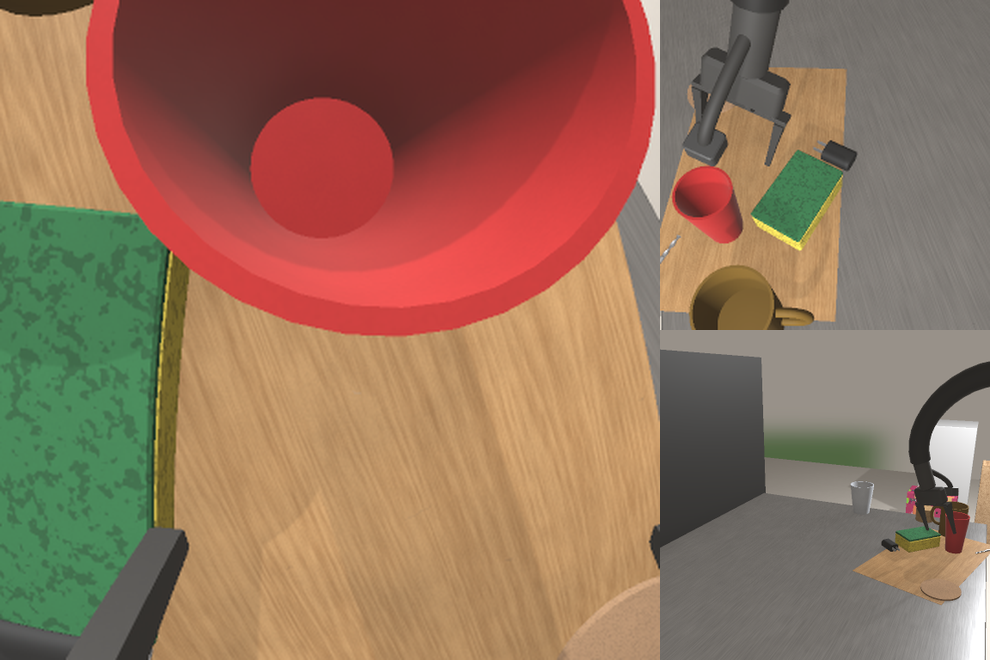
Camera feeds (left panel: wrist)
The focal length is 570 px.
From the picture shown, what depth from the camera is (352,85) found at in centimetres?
13.9

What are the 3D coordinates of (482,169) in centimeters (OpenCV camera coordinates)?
(2.7, -2.9, 9.7)

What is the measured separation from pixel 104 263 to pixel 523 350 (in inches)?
4.88

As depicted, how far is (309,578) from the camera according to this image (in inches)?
6.85

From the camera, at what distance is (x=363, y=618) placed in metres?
0.178

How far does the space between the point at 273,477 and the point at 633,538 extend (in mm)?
138

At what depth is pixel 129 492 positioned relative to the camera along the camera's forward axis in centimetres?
12.5

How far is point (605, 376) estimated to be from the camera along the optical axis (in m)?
0.174

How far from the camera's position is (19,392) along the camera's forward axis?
0.119m

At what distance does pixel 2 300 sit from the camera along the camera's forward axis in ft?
0.382

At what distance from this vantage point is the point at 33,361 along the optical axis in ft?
0.390

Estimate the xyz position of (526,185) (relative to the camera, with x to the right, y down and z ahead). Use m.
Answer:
(0.029, -0.021, 0.078)

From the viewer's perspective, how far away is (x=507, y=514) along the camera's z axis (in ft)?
0.582

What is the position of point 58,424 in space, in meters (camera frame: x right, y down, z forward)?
(-0.064, 0.022, 0.121)
